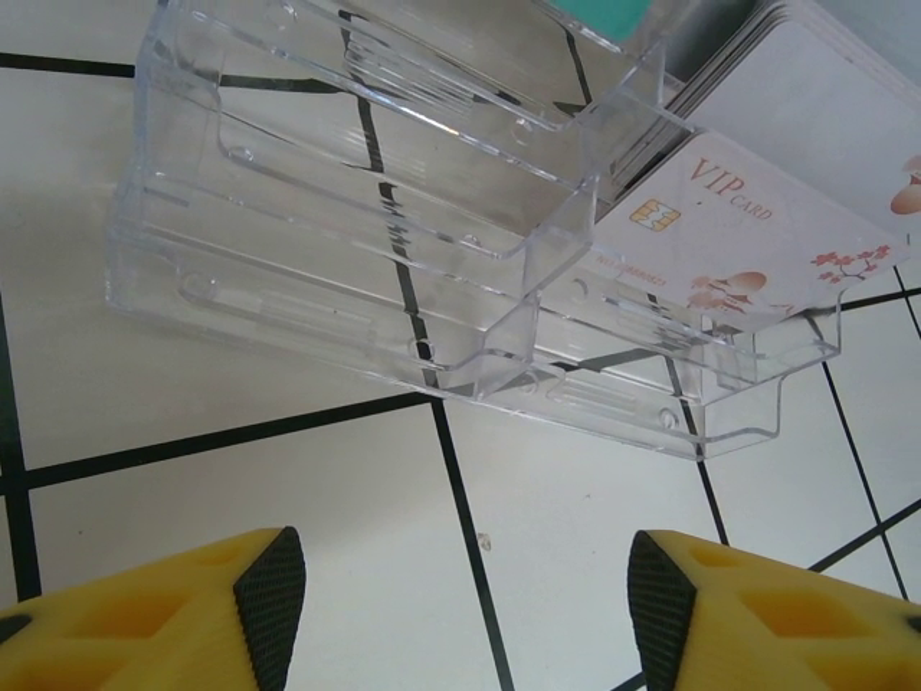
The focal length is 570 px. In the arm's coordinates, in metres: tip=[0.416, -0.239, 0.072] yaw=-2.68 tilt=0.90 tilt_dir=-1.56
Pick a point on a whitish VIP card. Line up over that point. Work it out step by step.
Whitish VIP card: pixel (727, 238)
Where the gripper would land: (349, 548)
Error right in the image ≈ 0.088 m
Error up in the image ≈ 0.085 m
Image right, in the arm's axes = (cos(yaw), sin(yaw)) = (cos(-2.68), sin(-2.68)) = (-0.895, -0.445)
Image up, in the arm's axes = (-sin(yaw), cos(yaw)) = (0.445, -0.895)
Move = error right · image right + error up · image up = 0.088 · (-0.895, -0.445) + 0.085 · (0.445, -0.895) = (-0.041, -0.115) m
Goal = tip + move = (0.416, -0.239) + (-0.041, -0.115) = (0.375, -0.354) m
Distance to move = √((-0.041)² + (-0.115)²) = 0.122 m
Lined up before moving (within 0.02 m)? 0.122 ≥ 0.02, so no
